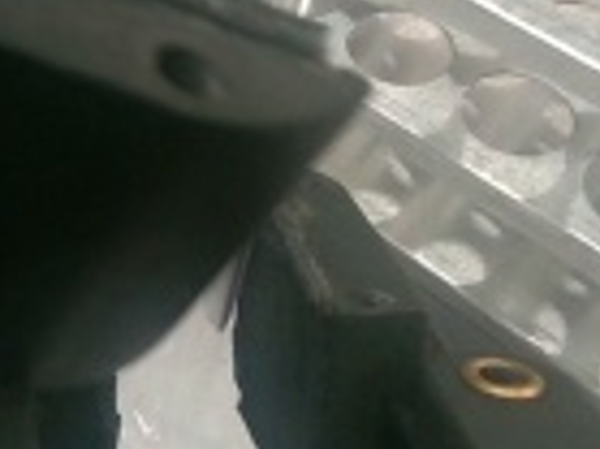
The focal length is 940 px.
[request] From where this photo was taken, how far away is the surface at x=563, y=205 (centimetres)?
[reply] 15.9 cm
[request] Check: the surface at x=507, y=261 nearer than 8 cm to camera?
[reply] no
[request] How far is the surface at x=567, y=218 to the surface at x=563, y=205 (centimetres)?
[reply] 0.2 cm
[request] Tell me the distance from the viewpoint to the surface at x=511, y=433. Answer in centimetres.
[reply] 7.2 cm
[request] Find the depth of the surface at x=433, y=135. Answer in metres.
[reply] 0.166 m
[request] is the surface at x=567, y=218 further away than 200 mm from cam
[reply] no
